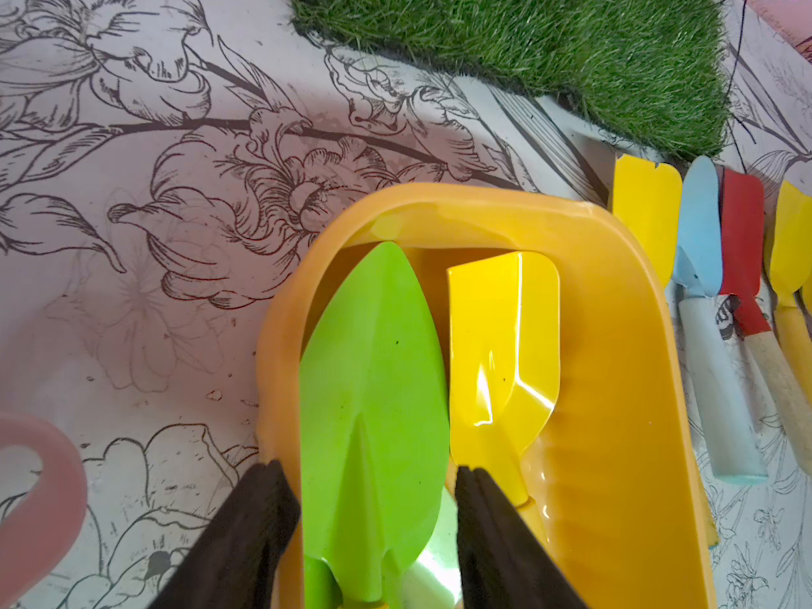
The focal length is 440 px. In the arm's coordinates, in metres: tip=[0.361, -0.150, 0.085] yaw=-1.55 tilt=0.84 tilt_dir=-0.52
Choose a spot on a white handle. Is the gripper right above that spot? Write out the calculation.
White handle: at (736, 460)
Spot straight below the gripper: (333, 469)
Error right in the picture ≈ 0.265 m
Error up in the picture ≈ -0.032 m, ignoring height (the point only appears above the landing spot because of the viewpoint)
Picture right, in the arm's axes = (cos(yaw), sin(yaw)) = (cos(-1.55), sin(-1.55)) = (0.021, -1.000)
Picture up, in the arm's axes = (-sin(yaw), cos(yaw)) = (1.000, 0.021)
Move = error right × picture right + error up × picture up = 0.265 × (0.021, -1.000) + (-0.032) × (1.000, 0.021) = (-0.026, -0.266) m
Goal = tip + move = (0.361, -0.150) + (-0.026, -0.266) = (0.335, -0.416) m
Distance to move = √((-0.026)² + (-0.266)²) = 0.267 m
Lined up (within 0.02 m)? 0.267 ≥ 0.02, so no
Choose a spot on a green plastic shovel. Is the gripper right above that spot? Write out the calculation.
Green plastic shovel: at (372, 362)
Spot straight below the gripper: (333, 469)
Error right in the picture ≈ 0.011 m
Error up in the picture ≈ 0.025 m
Picture right, in the arm's axes = (cos(yaw), sin(yaw)) = (cos(-1.55), sin(-1.55)) = (0.021, -1.000)
Picture up, in the arm's axes = (-sin(yaw), cos(yaw)) = (1.000, 0.021)
Move = error right × picture right + error up × picture up = 0.011 × (0.021, -1.000) + 0.025 × (1.000, 0.021) = (0.025, -0.010) m
Goal = tip + move = (0.361, -0.150) + (0.025, -0.010) = (0.386, -0.160) m
Distance to move = √(0.025² + (-0.010)²) = 0.027 m
Lined up (within 0.02 m)? 0.027 ≥ 0.02, so no
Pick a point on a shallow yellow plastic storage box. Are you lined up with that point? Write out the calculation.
Shallow yellow plastic storage box: at (606, 466)
Spot straight below the gripper: (333, 469)
Error right in the picture ≈ 0.122 m
Error up in the picture ≈ -0.015 m
Picture right, in the arm's axes = (cos(yaw), sin(yaw)) = (cos(-1.55), sin(-1.55)) = (0.021, -1.000)
Picture up, in the arm's axes = (-sin(yaw), cos(yaw)) = (1.000, 0.021)
Move = error right × picture right + error up × picture up = 0.122 × (0.021, -1.000) + (-0.015) × (1.000, 0.021) = (-0.012, -0.122) m
Goal = tip + move = (0.361, -0.150) + (-0.012, -0.122) = (0.349, -0.272) m
Distance to move = √((-0.012)² + (-0.122)²) = 0.123 m
Lined up (within 0.02 m)? 0.123 ≥ 0.02, so no
